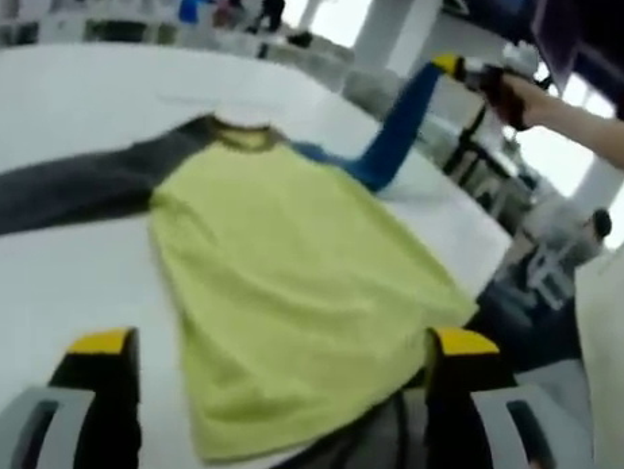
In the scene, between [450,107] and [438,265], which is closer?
[438,265]

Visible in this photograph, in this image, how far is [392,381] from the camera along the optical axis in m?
0.224

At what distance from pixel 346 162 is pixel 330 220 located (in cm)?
19.0

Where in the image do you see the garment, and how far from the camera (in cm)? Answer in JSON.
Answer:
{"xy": [296, 287], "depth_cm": 26.2}

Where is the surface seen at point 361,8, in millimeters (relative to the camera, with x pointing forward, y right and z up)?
(4163, 1081, 4209)

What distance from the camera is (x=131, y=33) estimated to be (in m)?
2.052

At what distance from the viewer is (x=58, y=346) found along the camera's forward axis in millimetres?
127

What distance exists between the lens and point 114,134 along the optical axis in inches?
12.41

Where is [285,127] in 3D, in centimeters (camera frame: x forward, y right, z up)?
(56.3, -5.2, 22.0)

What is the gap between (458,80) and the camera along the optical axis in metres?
0.386

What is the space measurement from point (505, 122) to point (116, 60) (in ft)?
2.996

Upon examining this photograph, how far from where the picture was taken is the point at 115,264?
19.7 centimetres

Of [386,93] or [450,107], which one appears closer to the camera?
[386,93]

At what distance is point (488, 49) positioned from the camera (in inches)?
132.09

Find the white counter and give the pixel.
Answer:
(12, 287)

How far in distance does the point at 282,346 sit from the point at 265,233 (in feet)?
0.417

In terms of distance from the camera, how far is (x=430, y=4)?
10.503 ft

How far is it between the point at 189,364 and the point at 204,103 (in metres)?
0.505

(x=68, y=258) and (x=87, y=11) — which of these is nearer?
(x=68, y=258)
